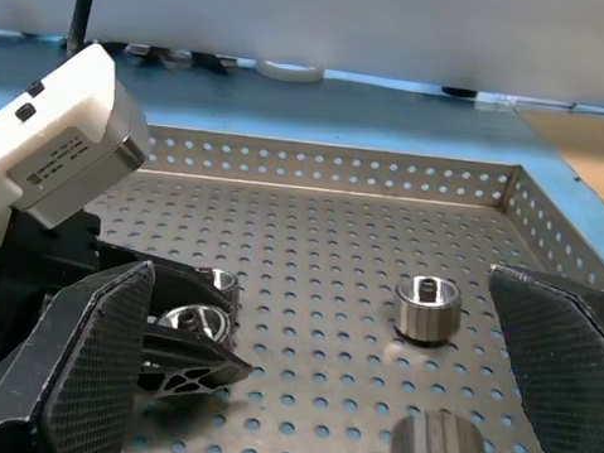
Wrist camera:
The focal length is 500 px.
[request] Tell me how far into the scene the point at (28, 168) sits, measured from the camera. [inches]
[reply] 5.0
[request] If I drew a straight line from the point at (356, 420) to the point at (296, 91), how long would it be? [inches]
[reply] 18.5
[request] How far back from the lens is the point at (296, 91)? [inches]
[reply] 24.0
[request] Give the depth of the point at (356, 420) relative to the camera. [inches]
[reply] 8.4
